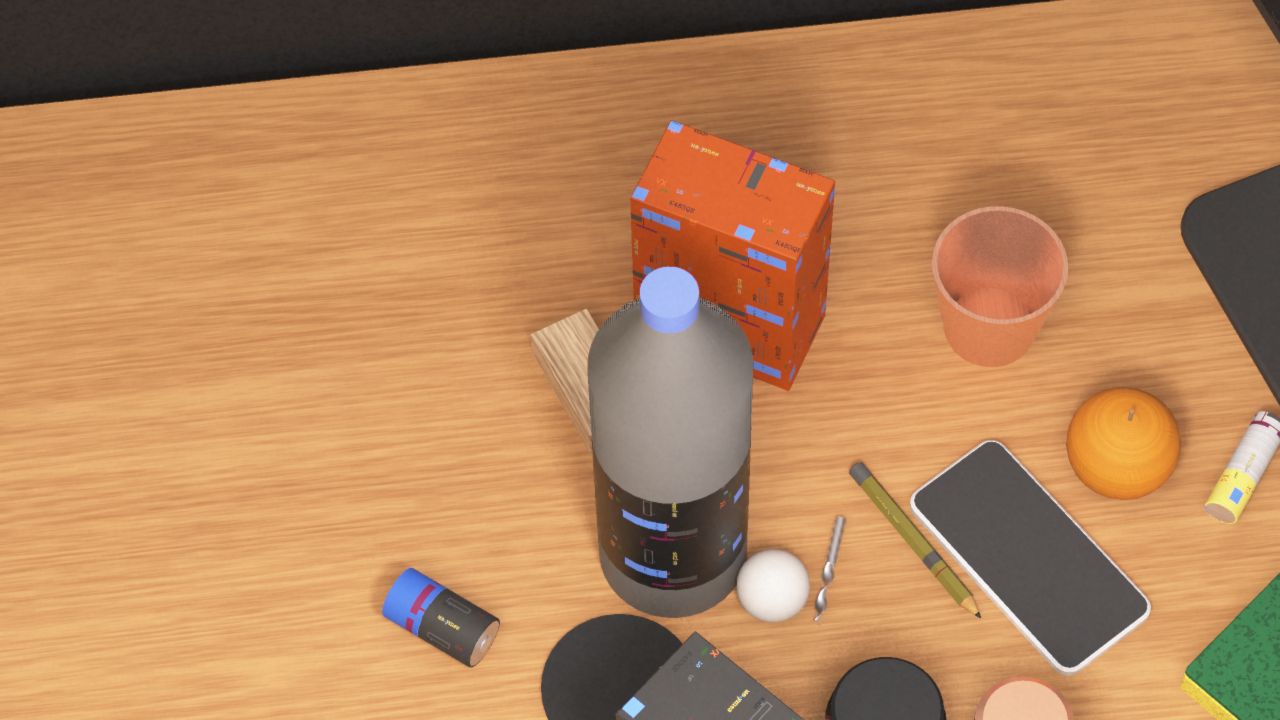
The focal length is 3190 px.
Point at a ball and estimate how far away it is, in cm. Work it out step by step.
Position in the image: (773, 585)
Opposite edges: (737, 586), (809, 586)
Size in the image = 809 - 737 = 72 px
True size ≈ 4.2 cm
Depth = focal length × true size / size in the image = 3190 × 4.2 / 72 = 186.1 cm
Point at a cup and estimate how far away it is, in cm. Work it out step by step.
Position in the image: (997, 282)
Opposite edges: (952, 348), (1029, 213)
Size in the image = √((1029 - 952)² + (348 - 213)²) = 155 px
True size ≈ 9.4 cm
Depth = focal length × true size / size in the image = 3190 × 9.4 / 155 = 193.5 cm
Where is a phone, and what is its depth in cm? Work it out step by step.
Position in the image: (1030, 557)
Opposite edges: (949, 467), (1112, 646)
Size in the image = √((1112 - 949)² + (646 - 467)²) = 242 px
True size ≈ 14.6 cm
Depth = focal length × true size / size in the image = 3190 × 14.6 / 242 = 192.5 cm
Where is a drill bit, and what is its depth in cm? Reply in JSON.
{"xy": [830, 566], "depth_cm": 187.8}
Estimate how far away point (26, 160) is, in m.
2.03
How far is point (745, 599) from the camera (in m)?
1.84
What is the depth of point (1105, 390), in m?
1.88
